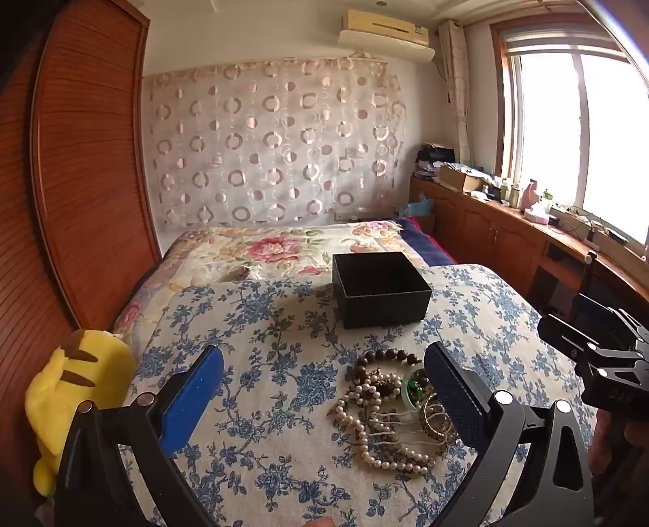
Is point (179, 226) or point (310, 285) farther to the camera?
point (179, 226)

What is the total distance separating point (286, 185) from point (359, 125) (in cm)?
83.2

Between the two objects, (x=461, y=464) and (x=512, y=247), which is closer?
(x=461, y=464)

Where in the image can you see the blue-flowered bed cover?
(264, 446)

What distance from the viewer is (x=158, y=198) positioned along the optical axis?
5.933ft

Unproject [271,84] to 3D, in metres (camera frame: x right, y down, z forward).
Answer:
(-0.427, -1.571, 1.565)

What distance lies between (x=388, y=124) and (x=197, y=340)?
226.9 cm

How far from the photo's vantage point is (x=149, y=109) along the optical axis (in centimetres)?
138.1

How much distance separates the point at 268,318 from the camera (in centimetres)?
37.1

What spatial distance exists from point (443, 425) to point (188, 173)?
2.286 metres

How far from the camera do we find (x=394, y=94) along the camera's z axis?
175.3 centimetres

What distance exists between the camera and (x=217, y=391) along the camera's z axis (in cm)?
25.1

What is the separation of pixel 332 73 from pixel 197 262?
1848 mm

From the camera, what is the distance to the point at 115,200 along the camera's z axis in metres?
0.754

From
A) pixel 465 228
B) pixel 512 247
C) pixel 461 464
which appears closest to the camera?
pixel 461 464

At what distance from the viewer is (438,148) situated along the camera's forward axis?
187.6 cm

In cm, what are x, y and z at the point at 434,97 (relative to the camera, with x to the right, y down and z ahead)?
(108.1, -174.9, 180.2)

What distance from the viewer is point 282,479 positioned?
16.9 centimetres
